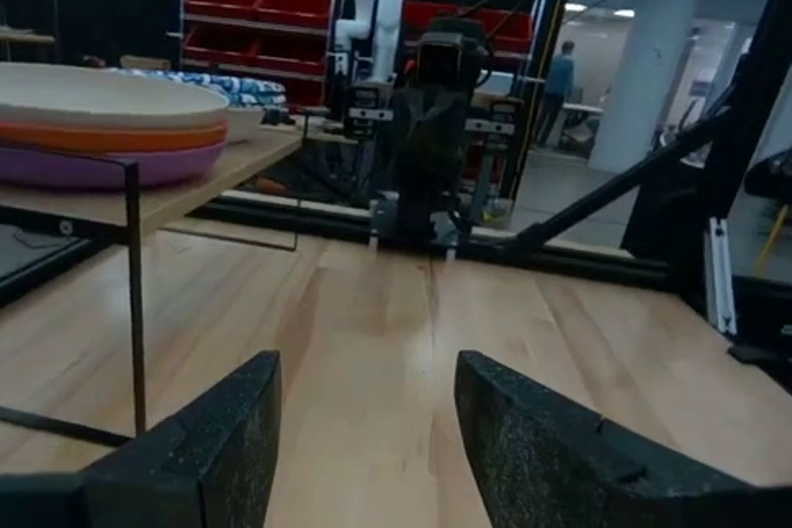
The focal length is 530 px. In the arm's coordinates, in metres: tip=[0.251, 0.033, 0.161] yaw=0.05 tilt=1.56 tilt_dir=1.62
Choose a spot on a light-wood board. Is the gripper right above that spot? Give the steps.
Light-wood board: pixel (182, 198)
Where the gripper would land: below the image
Error right in the image ≈ -0.101 m
Error up in the image ≈ 0.236 m
Image right, in the arm's axes = (cos(yaw), sin(yaw)) = (cos(0.05), sin(0.05)) = (0.999, 0.050)
Image up, in the arm's axes = (-sin(yaw), cos(yaw)) = (-0.050, 0.999)
Move = error right · image right + error up · image up = -0.101 · (0.999, 0.050) + 0.236 · (-0.050, 0.999) = (-0.113, 0.231) m
New position = tip + move = (0.251, 0.033) + (-0.113, 0.231) = (0.138, 0.264) m
Distance to move = √((-0.113)² + 0.231²) = 0.257 m
Lined up (within 0.02 m)? 0.257 ≥ 0.02, so no
